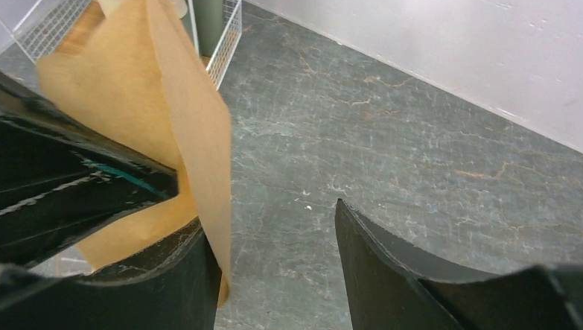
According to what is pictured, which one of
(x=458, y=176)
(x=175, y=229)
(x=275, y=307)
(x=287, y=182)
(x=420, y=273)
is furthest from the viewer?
(x=458, y=176)

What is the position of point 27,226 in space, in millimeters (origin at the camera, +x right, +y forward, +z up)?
(-91, 107, -21)

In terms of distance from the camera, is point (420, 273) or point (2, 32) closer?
point (420, 273)

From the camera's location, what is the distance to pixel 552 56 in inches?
20.30

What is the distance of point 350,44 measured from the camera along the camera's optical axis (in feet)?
2.169

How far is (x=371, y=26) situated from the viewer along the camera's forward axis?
0.610 metres

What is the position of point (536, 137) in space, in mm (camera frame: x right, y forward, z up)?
(478, 629, 54)

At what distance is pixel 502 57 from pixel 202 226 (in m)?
0.625

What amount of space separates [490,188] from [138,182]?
0.604m

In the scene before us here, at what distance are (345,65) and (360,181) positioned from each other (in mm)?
247

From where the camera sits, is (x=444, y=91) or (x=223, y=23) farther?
(x=444, y=91)

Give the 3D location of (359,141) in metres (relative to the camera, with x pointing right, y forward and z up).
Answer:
(0.120, 0.572, 0.041)

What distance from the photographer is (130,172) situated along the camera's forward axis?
4.89 inches

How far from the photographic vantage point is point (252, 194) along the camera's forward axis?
1.661ft

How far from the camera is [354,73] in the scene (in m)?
0.636

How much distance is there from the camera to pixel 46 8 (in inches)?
23.38

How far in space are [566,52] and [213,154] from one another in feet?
2.002

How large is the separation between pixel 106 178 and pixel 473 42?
2.016 ft

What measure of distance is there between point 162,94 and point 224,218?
54 mm

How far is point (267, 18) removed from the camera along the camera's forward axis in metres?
0.668

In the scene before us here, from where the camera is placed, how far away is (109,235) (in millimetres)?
129

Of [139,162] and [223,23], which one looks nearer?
[139,162]

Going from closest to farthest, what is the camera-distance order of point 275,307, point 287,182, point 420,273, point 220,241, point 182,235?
point 420,273 → point 182,235 → point 220,241 → point 275,307 → point 287,182
